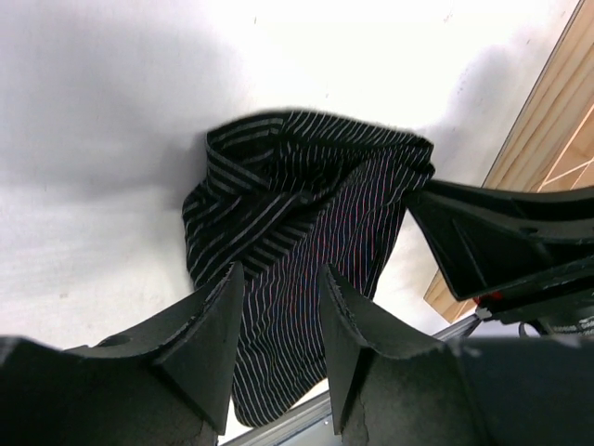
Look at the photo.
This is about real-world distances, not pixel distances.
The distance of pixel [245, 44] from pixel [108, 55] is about 0.05 meters.
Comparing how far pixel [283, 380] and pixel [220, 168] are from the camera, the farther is pixel [283, 380].
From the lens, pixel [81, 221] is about 0.15 meters away.
